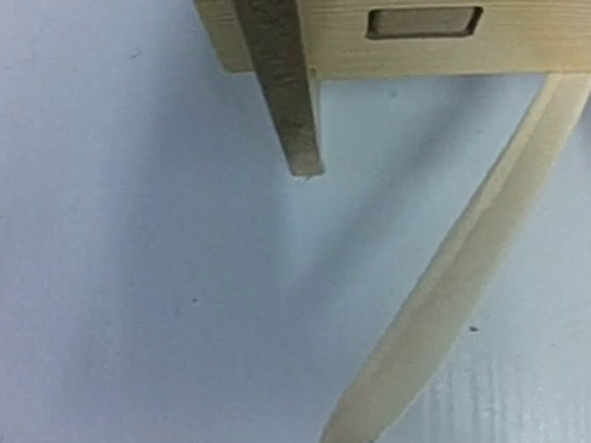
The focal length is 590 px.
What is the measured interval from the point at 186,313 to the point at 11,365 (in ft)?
0.21

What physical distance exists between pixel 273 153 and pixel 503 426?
109 mm

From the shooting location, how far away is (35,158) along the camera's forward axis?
188 millimetres

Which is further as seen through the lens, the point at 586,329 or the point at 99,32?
the point at 99,32

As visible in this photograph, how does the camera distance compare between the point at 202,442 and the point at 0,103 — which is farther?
the point at 0,103

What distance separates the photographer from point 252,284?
17.6cm

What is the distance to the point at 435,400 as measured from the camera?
0.17 metres

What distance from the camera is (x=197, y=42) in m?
0.19

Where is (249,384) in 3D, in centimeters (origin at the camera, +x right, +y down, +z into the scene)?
(-1.4, 4.8, 17.1)

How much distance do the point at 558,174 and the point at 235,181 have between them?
0.334 ft

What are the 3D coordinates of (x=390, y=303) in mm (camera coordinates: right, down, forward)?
(28, 24, 171)

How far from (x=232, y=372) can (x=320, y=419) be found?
0.03 meters

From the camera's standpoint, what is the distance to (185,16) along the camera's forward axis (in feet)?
0.63

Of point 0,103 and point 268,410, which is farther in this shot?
point 0,103

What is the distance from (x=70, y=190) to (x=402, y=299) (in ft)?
0.36

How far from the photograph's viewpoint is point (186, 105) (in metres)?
0.19

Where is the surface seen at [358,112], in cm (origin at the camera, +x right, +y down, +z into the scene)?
(2.0, -3.4, 18.2)

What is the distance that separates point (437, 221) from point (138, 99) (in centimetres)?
10.4

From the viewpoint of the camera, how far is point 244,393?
171 mm

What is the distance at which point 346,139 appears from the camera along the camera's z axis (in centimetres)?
18.1

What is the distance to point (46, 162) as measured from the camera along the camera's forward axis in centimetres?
18.8
